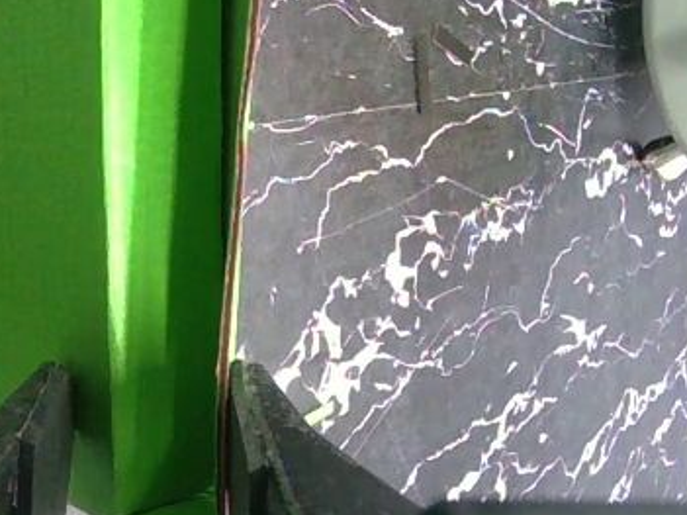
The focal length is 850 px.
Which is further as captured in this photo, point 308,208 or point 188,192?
point 308,208

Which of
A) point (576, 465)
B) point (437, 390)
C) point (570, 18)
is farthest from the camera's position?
point (576, 465)

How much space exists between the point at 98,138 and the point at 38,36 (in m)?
0.026

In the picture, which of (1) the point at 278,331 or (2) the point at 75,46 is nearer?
(2) the point at 75,46

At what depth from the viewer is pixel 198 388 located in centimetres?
14.4

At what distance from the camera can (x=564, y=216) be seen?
0.464 meters

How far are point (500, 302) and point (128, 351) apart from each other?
300mm

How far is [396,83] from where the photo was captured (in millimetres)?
331

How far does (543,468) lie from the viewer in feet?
1.542

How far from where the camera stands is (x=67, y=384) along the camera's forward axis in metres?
0.124

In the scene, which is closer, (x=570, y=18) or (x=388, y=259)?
(x=388, y=259)

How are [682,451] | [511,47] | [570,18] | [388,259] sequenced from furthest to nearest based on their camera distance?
1. [682,451]
2. [570,18]
3. [511,47]
4. [388,259]

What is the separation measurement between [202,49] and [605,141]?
0.398 meters

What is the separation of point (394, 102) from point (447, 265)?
0.079 meters

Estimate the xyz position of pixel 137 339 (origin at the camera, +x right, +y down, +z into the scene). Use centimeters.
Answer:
(-3.4, 1.3, 13.6)

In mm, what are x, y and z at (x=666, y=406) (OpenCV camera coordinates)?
(218, 103, 629)

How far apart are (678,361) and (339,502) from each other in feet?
1.989

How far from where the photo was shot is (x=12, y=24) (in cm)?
14.5

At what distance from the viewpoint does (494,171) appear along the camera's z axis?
400 mm

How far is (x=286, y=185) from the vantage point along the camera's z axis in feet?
0.931

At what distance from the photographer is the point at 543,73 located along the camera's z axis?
43.0cm

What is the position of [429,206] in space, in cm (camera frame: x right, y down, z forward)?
(3.3, -2.1, 35.7)

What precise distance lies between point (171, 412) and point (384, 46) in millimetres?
214
